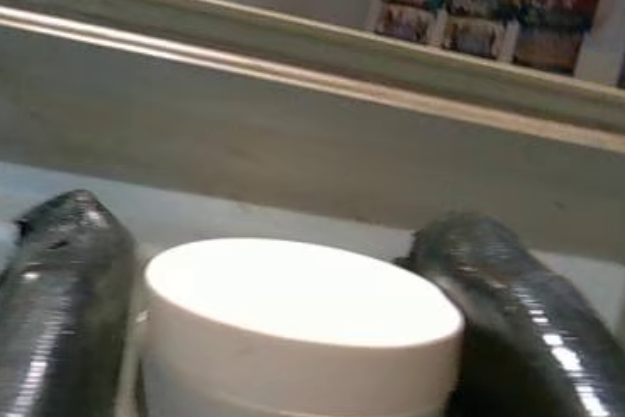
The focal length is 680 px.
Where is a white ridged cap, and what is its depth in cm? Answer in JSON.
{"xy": [300, 360], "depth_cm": 6.6}
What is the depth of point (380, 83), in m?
0.14
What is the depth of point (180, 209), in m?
0.14
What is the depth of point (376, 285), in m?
0.08
